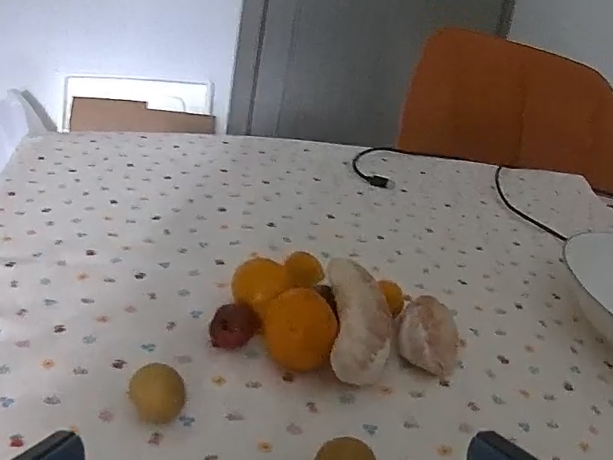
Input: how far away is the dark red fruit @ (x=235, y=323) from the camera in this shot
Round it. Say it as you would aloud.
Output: thirty-one centimetres
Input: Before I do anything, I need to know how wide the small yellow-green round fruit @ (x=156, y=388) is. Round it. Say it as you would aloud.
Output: three centimetres
